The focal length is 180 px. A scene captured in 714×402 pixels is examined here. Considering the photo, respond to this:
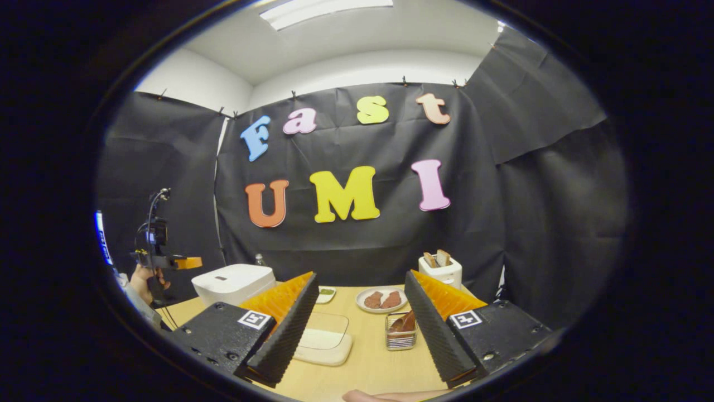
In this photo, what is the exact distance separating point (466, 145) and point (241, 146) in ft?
4.919

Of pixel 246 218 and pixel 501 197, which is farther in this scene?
pixel 246 218

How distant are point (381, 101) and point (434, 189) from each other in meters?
0.735

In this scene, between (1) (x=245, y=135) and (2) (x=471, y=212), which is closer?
(2) (x=471, y=212)

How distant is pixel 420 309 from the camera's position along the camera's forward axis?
101 mm

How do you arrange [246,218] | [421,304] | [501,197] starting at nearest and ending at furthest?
1. [421,304]
2. [501,197]
3. [246,218]

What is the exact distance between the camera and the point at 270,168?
976mm

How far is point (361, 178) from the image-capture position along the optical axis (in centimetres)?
95.5

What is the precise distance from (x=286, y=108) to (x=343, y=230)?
3.400 feet

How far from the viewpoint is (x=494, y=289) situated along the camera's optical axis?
0.787 meters

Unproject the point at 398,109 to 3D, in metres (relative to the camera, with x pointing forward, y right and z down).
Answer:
(0.988, 0.254, -0.700)

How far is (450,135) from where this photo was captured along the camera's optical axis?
2.992 feet

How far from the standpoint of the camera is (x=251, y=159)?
0.984 meters

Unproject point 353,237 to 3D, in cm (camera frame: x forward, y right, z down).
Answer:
(92.9, -3.0, 19.7)

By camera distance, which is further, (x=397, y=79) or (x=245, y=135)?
(x=397, y=79)

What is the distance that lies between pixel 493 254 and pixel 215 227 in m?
1.742

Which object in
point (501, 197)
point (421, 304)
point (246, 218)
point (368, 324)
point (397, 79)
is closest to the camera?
point (421, 304)

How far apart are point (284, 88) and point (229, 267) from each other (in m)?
2.174

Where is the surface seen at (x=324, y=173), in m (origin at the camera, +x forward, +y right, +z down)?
(0.969, -0.193, -0.198)

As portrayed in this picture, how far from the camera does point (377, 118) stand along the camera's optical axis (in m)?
0.983

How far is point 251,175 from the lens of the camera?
0.977 m

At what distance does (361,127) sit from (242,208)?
0.927 metres

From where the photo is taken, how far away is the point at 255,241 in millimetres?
944
